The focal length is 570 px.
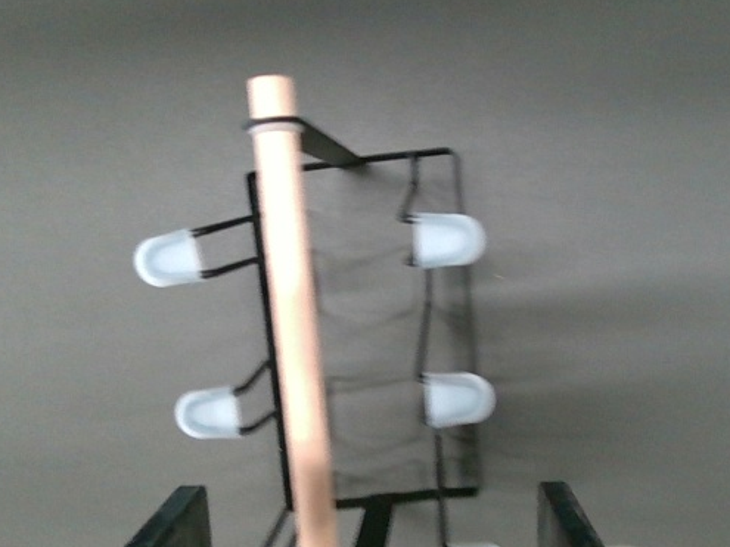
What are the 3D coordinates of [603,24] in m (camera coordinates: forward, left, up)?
(0.338, -0.143, 0.149)

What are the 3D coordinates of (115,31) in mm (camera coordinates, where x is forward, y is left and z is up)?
(376, 154, 150)

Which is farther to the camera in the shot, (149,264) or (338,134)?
(338,134)

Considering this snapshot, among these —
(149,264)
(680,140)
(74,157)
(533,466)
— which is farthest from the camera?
(74,157)

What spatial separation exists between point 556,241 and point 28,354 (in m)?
0.36

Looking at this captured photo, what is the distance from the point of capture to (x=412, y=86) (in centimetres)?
35.5

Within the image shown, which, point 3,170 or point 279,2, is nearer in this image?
point 279,2

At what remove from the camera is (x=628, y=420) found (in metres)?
0.35

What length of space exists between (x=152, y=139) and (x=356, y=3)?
0.15 metres

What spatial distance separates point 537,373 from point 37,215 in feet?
1.12

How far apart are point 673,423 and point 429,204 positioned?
211 mm

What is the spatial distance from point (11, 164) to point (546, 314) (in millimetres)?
359

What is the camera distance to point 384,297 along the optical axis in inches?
14.43

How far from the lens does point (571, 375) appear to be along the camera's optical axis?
0.35m

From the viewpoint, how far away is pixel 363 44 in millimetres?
357

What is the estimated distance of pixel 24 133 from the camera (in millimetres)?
389

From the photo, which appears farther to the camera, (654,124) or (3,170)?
(3,170)

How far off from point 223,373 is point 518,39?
282mm

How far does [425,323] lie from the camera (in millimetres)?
361

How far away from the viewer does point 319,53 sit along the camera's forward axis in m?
0.36

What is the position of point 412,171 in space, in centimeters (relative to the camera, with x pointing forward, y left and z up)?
(35.7, -3.0, 6.3)

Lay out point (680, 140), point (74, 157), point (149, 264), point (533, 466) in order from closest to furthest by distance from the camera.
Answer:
point (149, 264), point (680, 140), point (533, 466), point (74, 157)

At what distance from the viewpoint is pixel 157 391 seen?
391 millimetres
